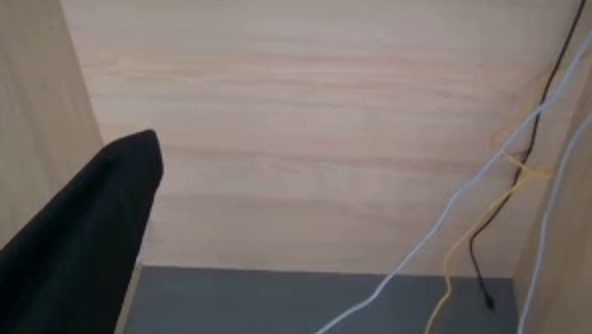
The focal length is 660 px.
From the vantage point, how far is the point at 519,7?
2.938 ft

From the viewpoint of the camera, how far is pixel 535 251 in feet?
3.82

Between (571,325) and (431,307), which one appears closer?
(571,325)

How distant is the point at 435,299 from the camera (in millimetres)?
1292

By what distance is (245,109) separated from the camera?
107.0 cm

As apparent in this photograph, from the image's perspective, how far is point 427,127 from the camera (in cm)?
106.1

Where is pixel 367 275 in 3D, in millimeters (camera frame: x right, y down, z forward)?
(147, 219, 1339)

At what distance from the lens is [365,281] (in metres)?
1.32

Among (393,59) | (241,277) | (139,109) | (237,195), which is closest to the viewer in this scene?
(393,59)

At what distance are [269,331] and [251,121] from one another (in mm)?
429

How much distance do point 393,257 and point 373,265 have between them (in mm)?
49

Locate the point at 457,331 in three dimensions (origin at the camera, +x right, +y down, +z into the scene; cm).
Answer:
(31.1, 31.5, 124.6)

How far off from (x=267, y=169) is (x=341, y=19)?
1.068ft

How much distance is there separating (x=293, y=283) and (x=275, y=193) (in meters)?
0.23

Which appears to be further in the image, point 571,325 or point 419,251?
point 419,251

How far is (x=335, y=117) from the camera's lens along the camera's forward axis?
3.499 feet

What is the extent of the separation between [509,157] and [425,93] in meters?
0.19

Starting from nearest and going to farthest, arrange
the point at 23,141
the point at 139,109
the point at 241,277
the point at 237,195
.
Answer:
the point at 23,141, the point at 139,109, the point at 237,195, the point at 241,277

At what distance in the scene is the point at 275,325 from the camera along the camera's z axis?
1.28m

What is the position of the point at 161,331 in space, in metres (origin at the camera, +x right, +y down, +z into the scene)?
(-0.251, 0.311, 1.289)

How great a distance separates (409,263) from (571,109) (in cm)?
46.9

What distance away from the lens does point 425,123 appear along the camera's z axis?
1.05 meters

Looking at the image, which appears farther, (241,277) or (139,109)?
(241,277)
